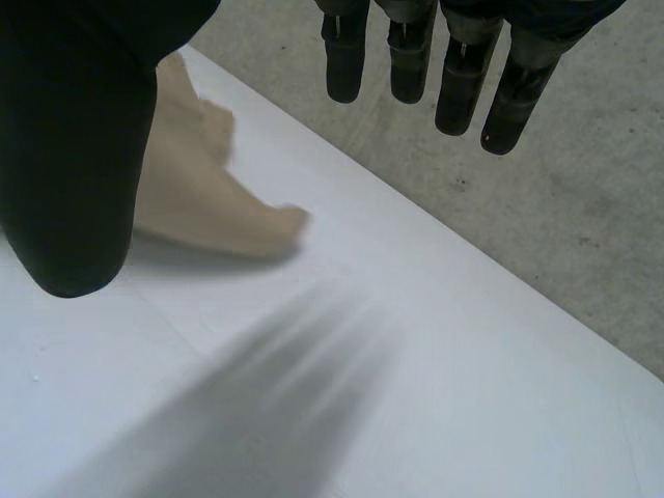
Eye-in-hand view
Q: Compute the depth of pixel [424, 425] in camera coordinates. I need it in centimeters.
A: The depth is 31.7 cm.
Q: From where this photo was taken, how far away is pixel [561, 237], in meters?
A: Depth: 0.628 m.
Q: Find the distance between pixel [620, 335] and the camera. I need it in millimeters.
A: Somewhere near 623 mm.
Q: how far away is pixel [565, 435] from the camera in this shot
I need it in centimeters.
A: Depth: 39.3 cm.
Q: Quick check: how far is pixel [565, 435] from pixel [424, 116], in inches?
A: Looks like 19.5 in.
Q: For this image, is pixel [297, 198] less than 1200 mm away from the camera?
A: Yes
